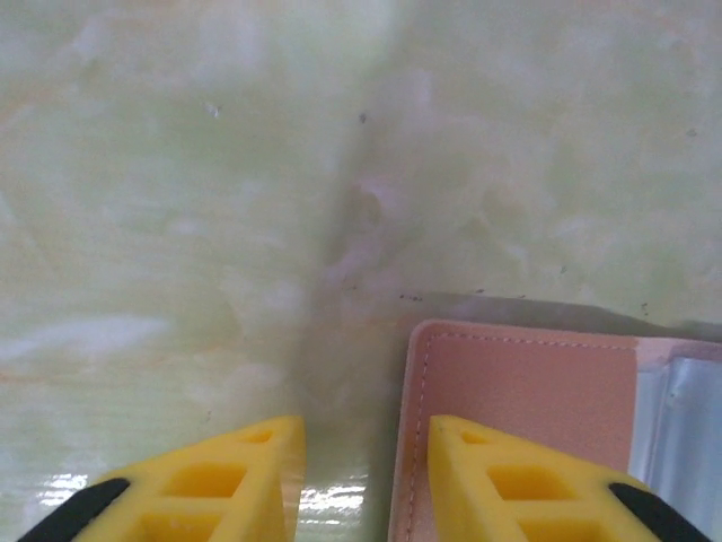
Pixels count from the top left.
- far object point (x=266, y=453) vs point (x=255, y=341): Point (x=255, y=341)
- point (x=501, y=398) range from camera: 0.10 m
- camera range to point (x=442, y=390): 0.10 m
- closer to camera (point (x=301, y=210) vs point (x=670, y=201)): Point (x=301, y=210)
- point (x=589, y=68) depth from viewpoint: 0.11 m
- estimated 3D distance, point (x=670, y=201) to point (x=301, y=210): 0.10 m
